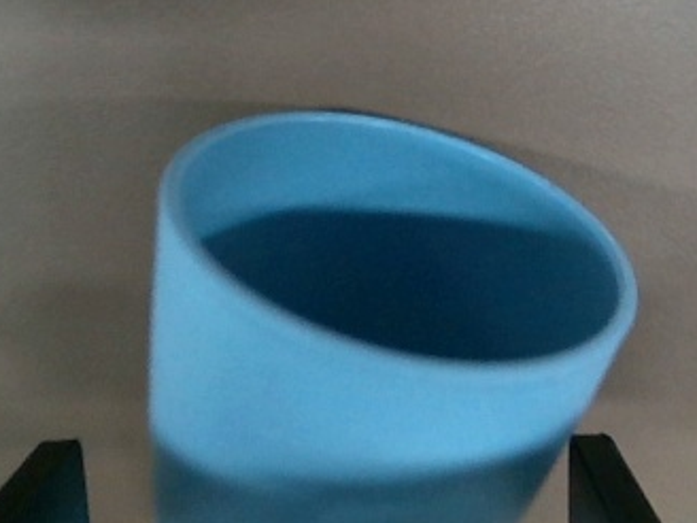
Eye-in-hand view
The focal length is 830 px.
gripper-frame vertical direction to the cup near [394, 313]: up
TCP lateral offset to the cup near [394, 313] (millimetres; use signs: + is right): 13
